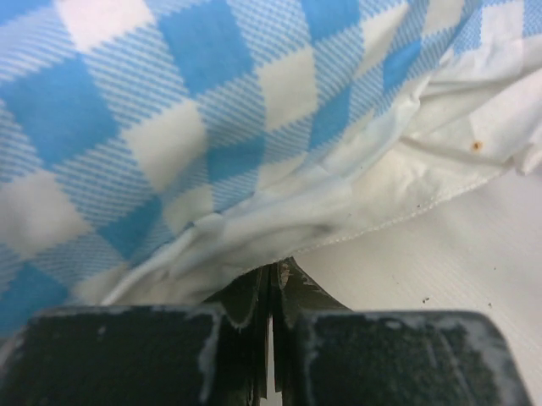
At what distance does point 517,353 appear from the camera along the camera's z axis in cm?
16.0

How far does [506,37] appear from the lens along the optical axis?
8.5 centimetres

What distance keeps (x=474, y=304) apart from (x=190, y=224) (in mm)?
162

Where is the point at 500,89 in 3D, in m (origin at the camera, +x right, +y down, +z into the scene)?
(0.062, -0.031, 0.090)

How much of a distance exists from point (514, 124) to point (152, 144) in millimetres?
93

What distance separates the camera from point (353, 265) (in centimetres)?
17.7

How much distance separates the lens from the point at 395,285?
0.173 metres

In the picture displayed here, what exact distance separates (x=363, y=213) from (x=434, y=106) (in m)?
0.035

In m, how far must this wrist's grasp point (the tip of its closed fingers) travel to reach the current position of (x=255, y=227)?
0.072

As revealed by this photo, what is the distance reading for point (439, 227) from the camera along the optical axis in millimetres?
189

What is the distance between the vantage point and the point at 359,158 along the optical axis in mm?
82

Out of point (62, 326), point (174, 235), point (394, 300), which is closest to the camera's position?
point (62, 326)

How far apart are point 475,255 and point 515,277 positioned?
0.023m

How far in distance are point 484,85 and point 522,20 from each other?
0.017 metres

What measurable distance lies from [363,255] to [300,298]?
0.106m

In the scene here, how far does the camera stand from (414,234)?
0.186 metres

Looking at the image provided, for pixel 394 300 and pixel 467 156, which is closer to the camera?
pixel 467 156

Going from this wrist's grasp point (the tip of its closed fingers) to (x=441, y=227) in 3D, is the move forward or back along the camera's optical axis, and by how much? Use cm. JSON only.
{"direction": "forward", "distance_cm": 4.0}

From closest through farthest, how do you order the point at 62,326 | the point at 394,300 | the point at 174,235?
the point at 62,326 → the point at 174,235 → the point at 394,300

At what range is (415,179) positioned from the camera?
0.095 meters

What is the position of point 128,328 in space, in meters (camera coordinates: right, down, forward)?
(-0.015, 0.012, 0.032)

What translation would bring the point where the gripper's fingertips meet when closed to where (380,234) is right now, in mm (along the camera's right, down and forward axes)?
(61, -1, 36)

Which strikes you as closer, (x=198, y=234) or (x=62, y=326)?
(x=62, y=326)

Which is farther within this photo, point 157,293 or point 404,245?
point 404,245

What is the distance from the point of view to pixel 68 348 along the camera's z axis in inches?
1.22

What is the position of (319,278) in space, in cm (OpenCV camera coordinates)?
(2.3, 4.0, 17.3)

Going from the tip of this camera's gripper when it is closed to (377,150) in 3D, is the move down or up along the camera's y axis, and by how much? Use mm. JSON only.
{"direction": "up", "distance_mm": 32}
